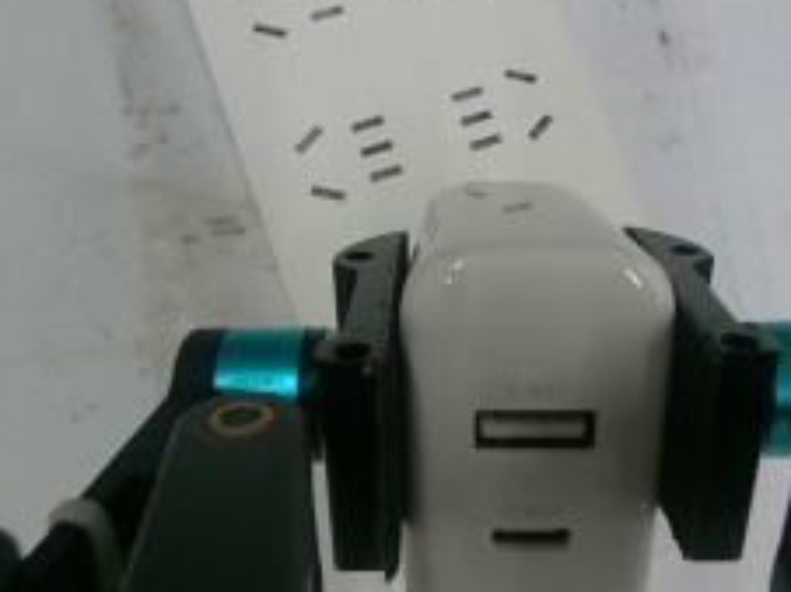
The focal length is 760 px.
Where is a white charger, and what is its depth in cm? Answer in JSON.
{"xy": [540, 306], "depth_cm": 8.7}
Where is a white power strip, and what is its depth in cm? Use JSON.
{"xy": [397, 64], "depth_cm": 18.2}
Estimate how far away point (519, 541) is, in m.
0.096
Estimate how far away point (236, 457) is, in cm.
7.0
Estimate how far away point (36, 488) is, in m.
0.186
